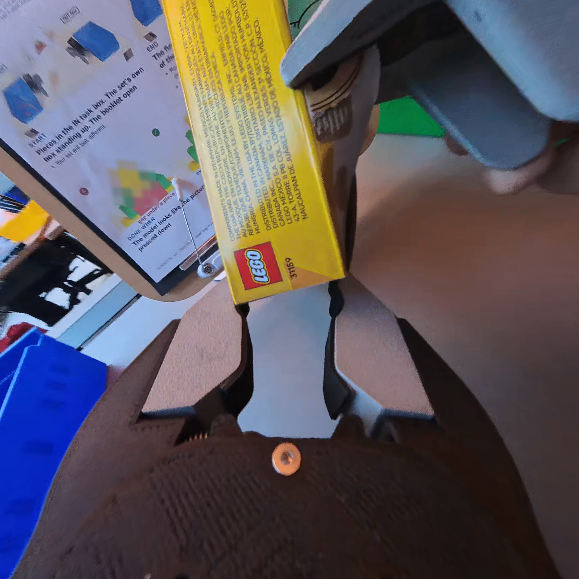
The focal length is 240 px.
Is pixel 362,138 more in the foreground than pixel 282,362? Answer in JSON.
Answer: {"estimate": true}
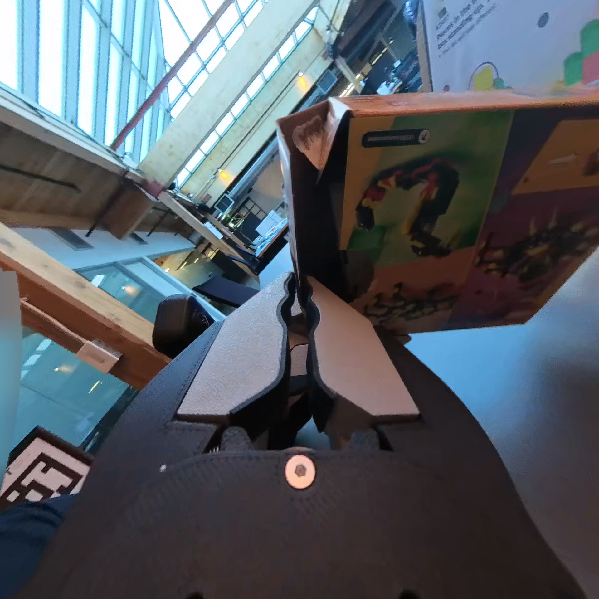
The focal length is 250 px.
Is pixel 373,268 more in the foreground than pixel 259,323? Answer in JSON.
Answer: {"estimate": false}
